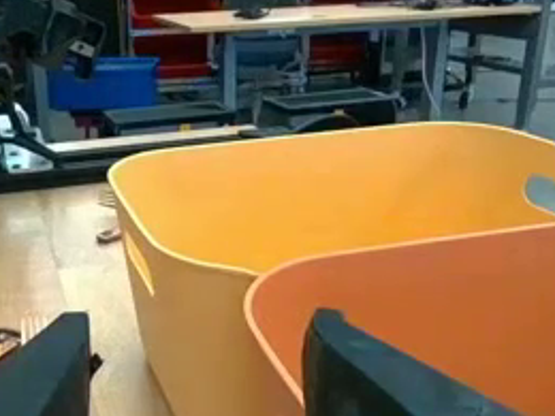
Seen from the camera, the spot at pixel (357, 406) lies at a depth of 3 inches.
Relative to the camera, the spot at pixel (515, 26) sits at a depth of 148 inches.
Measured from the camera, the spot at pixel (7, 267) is 21 inches away.
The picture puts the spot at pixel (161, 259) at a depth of 12 inches.
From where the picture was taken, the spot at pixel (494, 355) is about 13 inches away.
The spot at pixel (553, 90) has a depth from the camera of 187 inches.
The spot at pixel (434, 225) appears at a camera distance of 22 inches.
